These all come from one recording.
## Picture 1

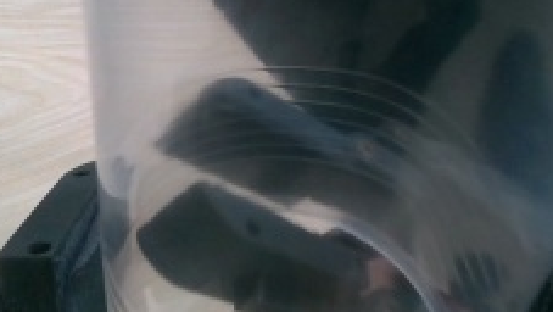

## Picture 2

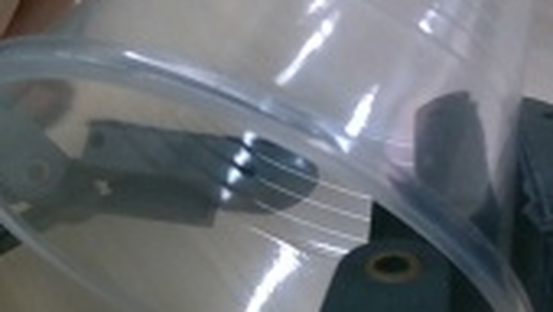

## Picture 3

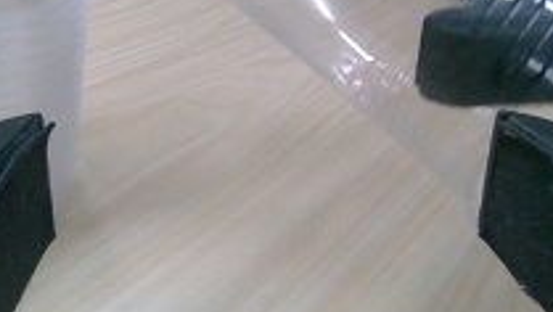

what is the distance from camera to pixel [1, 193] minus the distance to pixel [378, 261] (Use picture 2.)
I'd say 1.5 inches.

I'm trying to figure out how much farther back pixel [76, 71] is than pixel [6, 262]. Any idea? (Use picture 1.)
The gap is 8.9 inches.

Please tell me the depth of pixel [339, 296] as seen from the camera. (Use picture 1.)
Somewhere near 2.8 inches.

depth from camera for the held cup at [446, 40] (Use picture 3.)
Approximately 6.2 inches.

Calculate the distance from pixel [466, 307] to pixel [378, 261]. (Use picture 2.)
Just about 0.5 inches.

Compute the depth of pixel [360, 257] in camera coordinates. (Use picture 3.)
That's 9.8 inches.

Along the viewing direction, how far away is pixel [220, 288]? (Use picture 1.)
Around 2.8 inches.

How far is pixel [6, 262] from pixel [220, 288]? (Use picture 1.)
I get 1.1 inches.

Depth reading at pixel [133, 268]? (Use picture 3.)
Roughly 8.3 inches from the viewpoint.

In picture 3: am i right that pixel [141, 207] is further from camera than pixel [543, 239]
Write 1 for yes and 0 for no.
1

